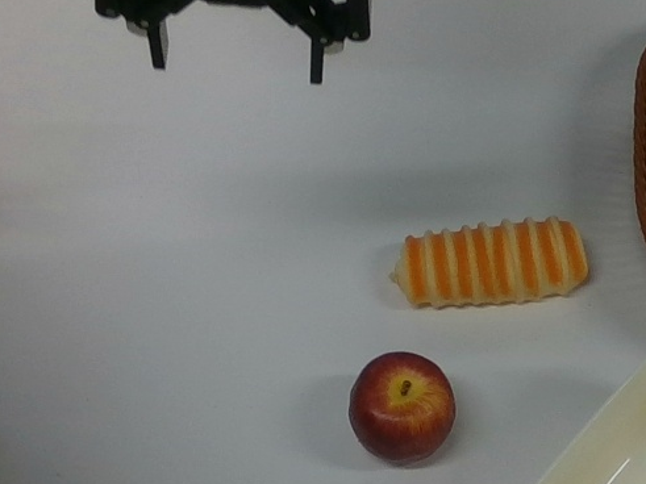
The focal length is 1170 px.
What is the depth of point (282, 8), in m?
0.635
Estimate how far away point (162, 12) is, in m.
0.647
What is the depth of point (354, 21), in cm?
65.1
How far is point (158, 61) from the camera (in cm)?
68.6
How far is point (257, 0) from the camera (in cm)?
62.7
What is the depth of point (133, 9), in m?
0.650
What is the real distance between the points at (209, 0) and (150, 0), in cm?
3.3
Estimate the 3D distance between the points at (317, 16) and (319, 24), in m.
0.016
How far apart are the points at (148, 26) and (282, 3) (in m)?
0.083
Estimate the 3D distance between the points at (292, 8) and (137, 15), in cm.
8.9
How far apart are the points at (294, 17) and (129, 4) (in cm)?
9.2
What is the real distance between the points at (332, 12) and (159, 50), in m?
0.106
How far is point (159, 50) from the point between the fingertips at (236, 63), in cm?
4.5
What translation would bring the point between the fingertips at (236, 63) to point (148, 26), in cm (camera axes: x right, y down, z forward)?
-4.2, -0.8, -4.5
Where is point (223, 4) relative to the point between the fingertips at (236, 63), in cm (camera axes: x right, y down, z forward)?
0.3, -1.5, -6.1
